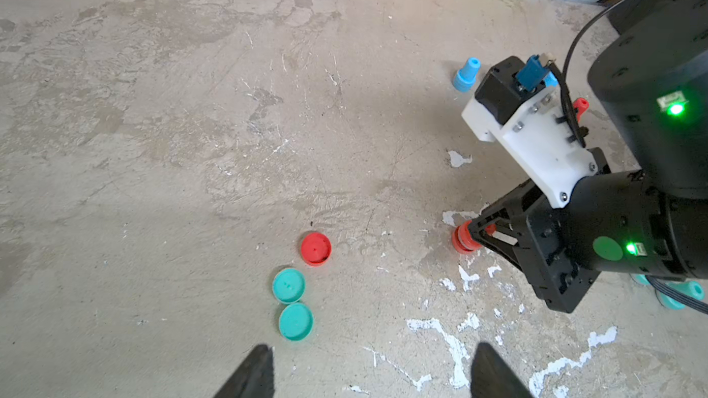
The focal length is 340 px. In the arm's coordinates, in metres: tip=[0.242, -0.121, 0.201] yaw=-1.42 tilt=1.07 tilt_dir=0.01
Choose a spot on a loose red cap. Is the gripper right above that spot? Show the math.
Loose red cap: at (315, 249)
Spot straight below the gripper: (309, 393)
Gap right in the image ≈ -0.006 m
Gap up in the image ≈ 0.100 m
Image right, in the arm's axes = (cos(yaw), sin(yaw)) = (cos(-1.42), sin(-1.42)) = (0.150, -0.989)
Image up, in the arm's axes = (-sin(yaw), cos(yaw)) = (0.989, 0.150)
Move = gap right · image right + gap up · image up = -0.006 · (0.150, -0.989) + 0.100 · (0.989, 0.150) = (0.098, 0.021) m
New position = tip + move = (0.242, -0.121) + (0.098, 0.021) = (0.340, -0.100) m
Length of the move = √(0.098² + 0.021²) = 0.100 m
Lined up (within 0.02 m)? 0.100 ≥ 0.02, so no
